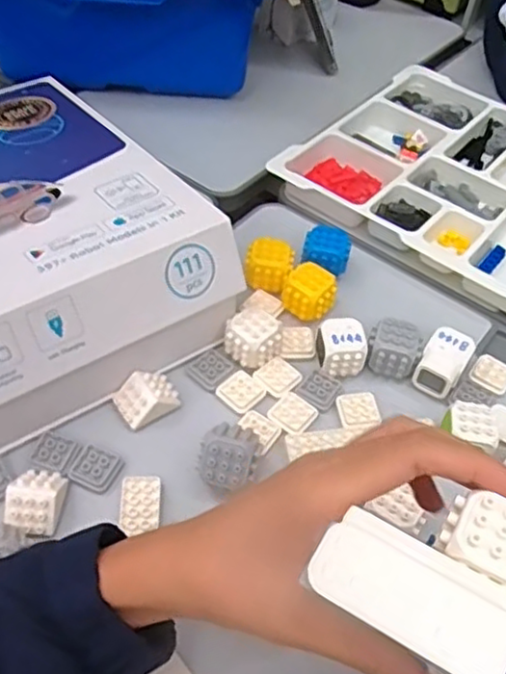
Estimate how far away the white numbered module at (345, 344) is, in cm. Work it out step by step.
Opposite edges: (342, 317), (342, 378)
Actual span ~ 4.3 cm
Span in the image = 378 - 317 = 61 px
Focal length ~ 670 px
Distance from the camera = focal length * actual span / span in the image = 670 * 4.3 / 61 = 47.2 cm
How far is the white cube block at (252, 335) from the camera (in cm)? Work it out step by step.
Opposite edges: (252, 307), (252, 369)
Actual span ~ 4.4 cm
Span in the image = 369 - 307 = 62 px
Distance from the camera = focal length * actual span / span in the image = 670 * 4.4 / 62 = 47.5 cm
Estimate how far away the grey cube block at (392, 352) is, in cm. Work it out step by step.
Opposite edges: (401, 319), (387, 378)
Actual span ~ 4.3 cm
Span in the image = sqrt((401 - 387)**2 + (378 - 319)**2) = 61 px
Distance from the camera = focal length * actual span / span in the image = 670 * 4.3 / 61 = 47.2 cm
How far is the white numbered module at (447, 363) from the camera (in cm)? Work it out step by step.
Opposite edges: (459, 331), (427, 394)
Actual span ~ 5.0 cm
Span in the image = sqrt((459 - 427)**2 + (394 - 331)**2) = 71 px
Distance from the camera = focal length * actual span / span in the image = 670 * 5.0 / 71 = 47.2 cm
